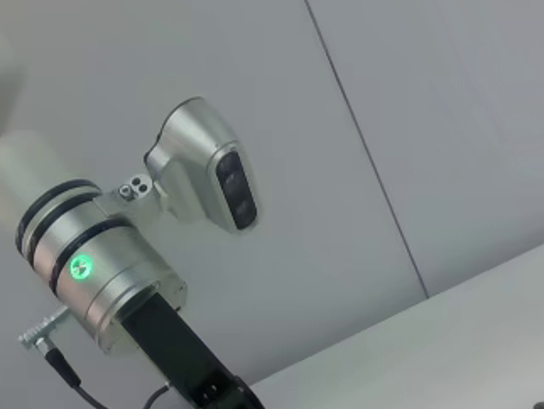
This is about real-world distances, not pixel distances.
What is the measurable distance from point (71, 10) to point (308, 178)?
0.766 feet

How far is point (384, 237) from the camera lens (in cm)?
87.7

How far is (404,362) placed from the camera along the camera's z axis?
0.750 metres

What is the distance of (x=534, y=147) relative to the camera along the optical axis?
89.9 cm

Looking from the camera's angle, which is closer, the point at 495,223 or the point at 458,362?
the point at 458,362

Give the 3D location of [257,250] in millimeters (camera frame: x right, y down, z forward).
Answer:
(-12, 39, 853)

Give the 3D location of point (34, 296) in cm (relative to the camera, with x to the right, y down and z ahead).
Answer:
(-19.1, 7.4, 81.3)

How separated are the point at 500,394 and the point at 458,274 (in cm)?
27.2

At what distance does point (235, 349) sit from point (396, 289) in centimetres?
14.7

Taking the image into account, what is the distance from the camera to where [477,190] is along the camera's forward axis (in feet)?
2.924

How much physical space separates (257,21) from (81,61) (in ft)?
0.475

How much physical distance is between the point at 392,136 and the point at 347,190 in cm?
5.9

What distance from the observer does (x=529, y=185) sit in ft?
2.956

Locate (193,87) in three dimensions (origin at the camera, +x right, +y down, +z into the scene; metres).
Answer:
(-0.063, -0.095, 0.828)

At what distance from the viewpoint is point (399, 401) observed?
26.83 inches

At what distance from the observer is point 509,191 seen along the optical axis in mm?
898

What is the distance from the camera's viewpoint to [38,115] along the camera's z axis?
80.2cm

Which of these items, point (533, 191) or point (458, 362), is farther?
point (533, 191)

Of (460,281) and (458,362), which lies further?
(460,281)

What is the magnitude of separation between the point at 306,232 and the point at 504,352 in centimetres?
22.6

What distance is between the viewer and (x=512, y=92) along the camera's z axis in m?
0.890
